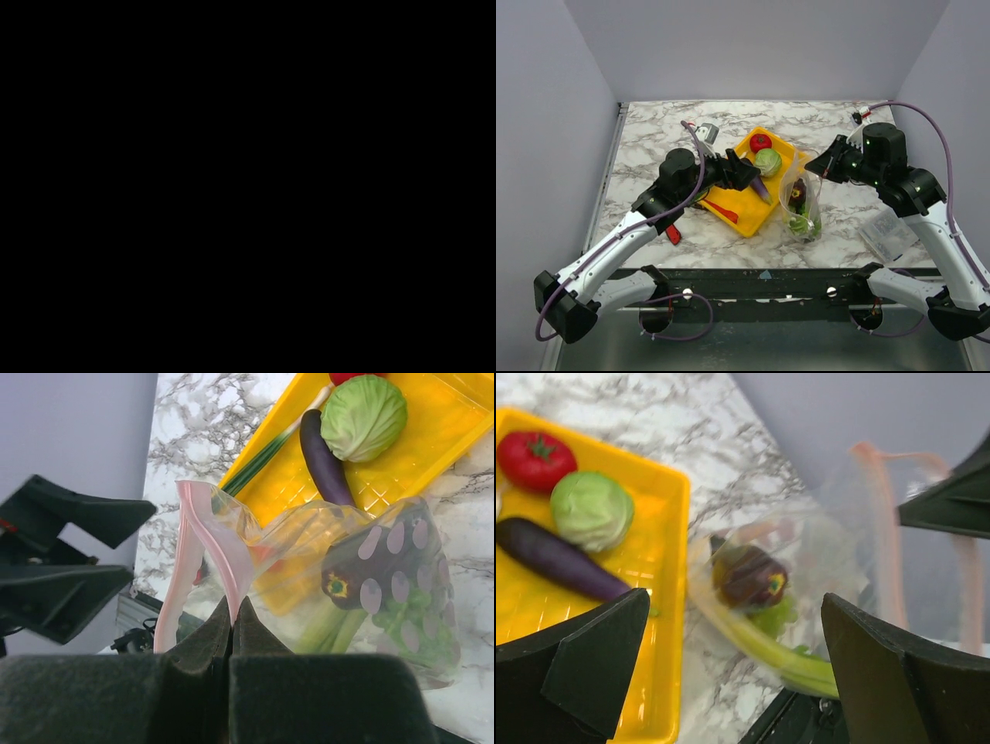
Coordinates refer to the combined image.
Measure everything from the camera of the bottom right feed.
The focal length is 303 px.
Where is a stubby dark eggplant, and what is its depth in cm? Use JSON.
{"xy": [747, 575], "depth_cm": 32.4}
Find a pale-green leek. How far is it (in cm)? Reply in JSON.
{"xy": [766, 647], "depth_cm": 32.4}
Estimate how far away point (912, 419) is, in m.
0.606
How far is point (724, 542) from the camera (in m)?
0.362
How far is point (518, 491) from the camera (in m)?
0.380
